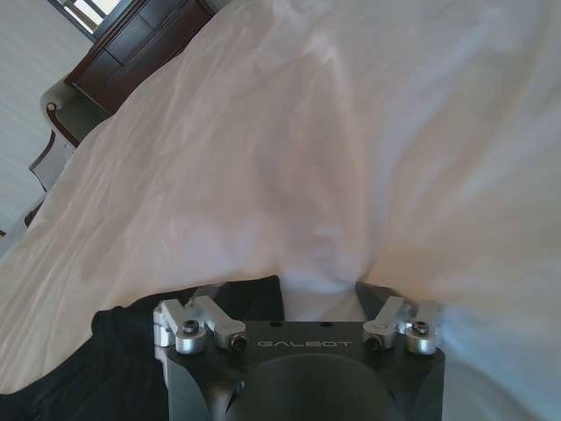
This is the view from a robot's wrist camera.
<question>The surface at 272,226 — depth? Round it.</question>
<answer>About 25 cm</answer>
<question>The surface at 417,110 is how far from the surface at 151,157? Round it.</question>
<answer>About 44 cm</answer>
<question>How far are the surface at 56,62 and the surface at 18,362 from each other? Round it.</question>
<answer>About 328 cm</answer>
